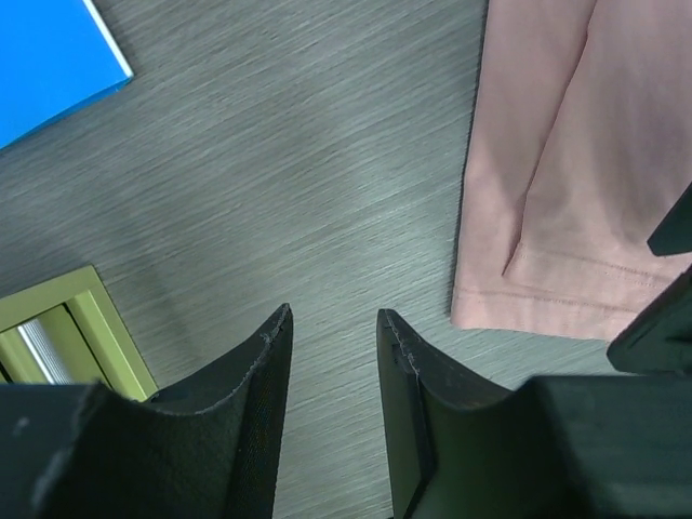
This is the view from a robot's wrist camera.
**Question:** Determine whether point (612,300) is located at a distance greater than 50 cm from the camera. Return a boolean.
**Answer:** False

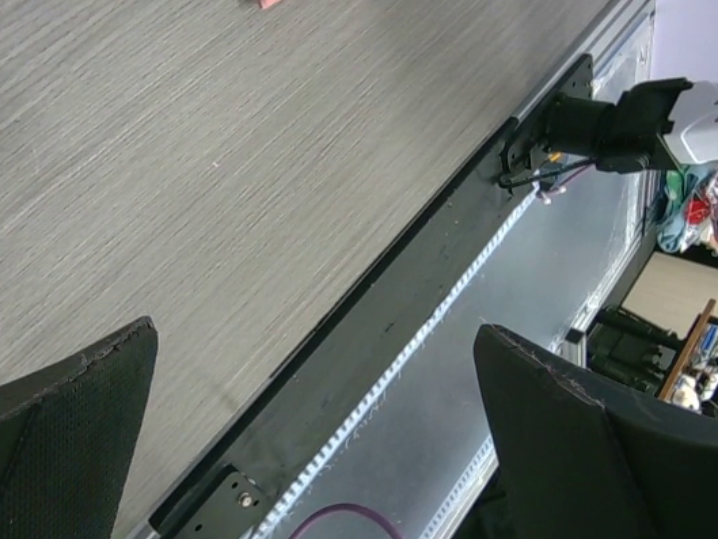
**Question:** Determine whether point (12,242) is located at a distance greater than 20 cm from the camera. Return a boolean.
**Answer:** True

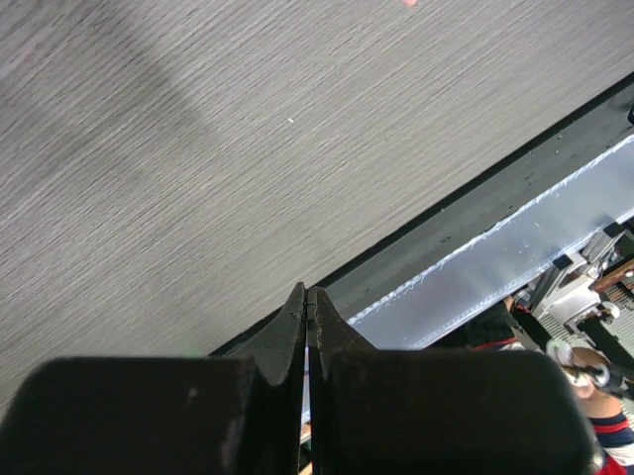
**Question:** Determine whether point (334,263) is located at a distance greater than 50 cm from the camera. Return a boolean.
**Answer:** False

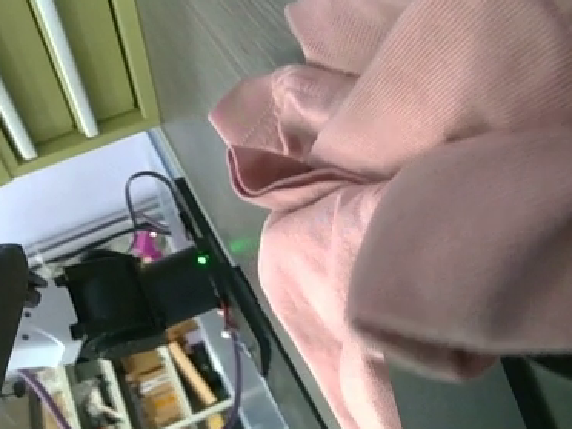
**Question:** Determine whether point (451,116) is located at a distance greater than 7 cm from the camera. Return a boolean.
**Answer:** True

